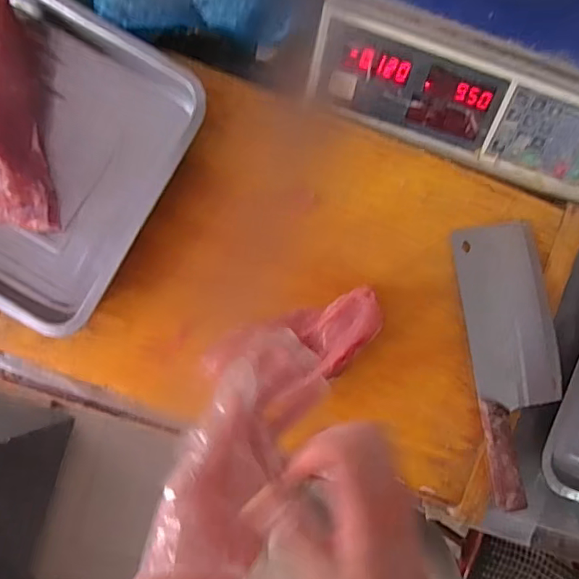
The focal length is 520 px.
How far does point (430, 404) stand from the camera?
536 mm

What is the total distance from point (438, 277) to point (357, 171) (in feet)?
0.469

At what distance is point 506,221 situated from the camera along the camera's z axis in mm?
554

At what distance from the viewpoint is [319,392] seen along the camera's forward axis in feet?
1.454

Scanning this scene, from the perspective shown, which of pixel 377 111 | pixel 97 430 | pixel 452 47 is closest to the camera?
pixel 452 47

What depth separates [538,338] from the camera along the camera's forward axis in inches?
20.75

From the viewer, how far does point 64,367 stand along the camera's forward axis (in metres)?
0.566

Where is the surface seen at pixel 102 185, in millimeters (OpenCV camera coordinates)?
(-189, -103, 581)

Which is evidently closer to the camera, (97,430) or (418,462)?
(418,462)

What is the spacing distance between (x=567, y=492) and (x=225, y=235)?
0.474 m

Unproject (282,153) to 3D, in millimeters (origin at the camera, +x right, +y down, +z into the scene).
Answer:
(-4, -140, 573)

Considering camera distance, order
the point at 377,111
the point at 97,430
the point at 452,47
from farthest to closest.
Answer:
the point at 97,430 > the point at 377,111 > the point at 452,47

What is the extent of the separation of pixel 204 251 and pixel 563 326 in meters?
0.421

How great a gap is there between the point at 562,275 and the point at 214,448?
0.429 metres

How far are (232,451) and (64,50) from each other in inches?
18.99

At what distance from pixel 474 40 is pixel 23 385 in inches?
23.37

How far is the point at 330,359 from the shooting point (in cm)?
50.5

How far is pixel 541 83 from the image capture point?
20.13 inches

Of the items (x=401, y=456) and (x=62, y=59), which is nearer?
(x=401, y=456)

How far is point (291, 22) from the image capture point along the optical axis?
554 mm

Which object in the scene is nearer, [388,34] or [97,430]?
[388,34]

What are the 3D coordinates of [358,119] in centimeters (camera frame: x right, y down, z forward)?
(7.7, -17.9, 57.8)

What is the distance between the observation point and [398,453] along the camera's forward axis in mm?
530
